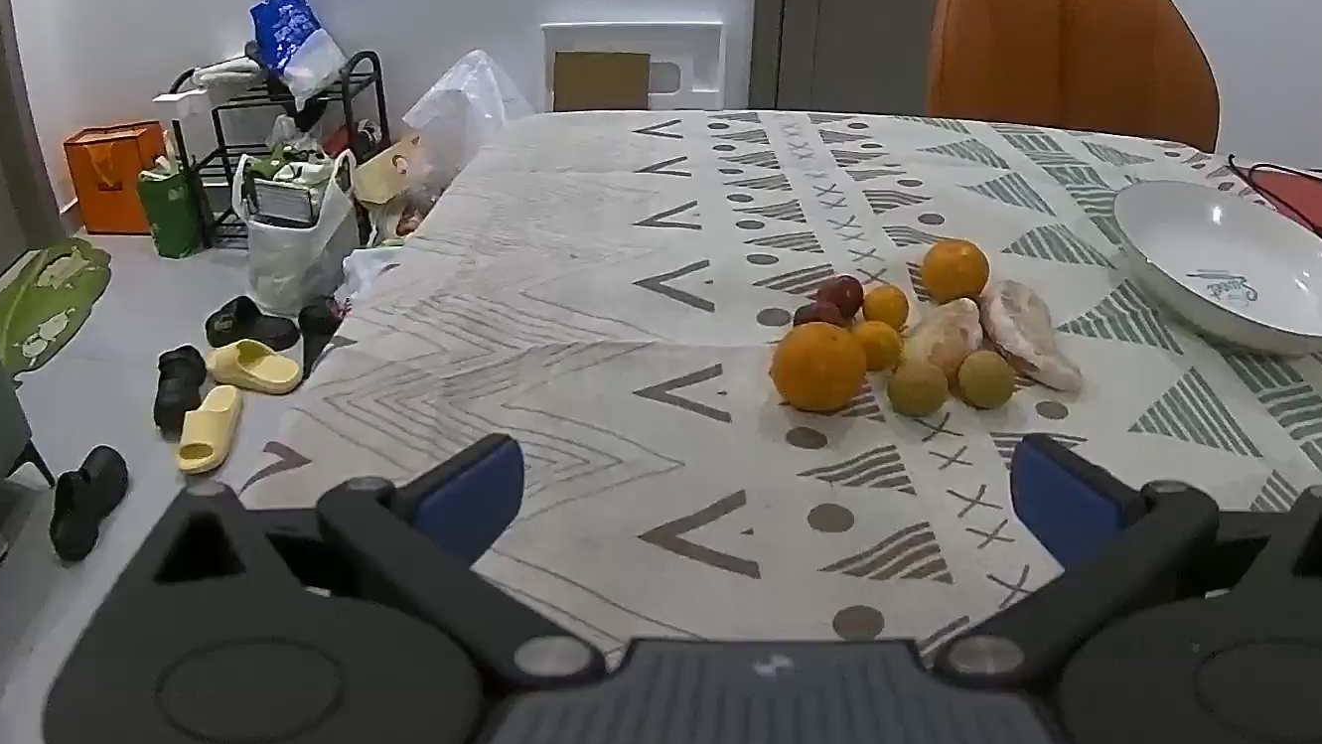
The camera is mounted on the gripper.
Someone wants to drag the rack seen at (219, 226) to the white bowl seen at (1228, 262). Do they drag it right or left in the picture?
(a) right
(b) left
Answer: a
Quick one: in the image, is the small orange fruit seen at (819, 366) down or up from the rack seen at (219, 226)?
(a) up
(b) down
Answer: b
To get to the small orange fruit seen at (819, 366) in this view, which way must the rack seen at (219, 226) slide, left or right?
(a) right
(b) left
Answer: a
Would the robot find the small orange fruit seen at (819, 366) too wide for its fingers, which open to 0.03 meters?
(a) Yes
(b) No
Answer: a
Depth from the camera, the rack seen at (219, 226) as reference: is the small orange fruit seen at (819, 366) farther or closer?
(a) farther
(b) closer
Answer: b
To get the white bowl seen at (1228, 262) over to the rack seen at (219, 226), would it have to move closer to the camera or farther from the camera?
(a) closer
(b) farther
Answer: b
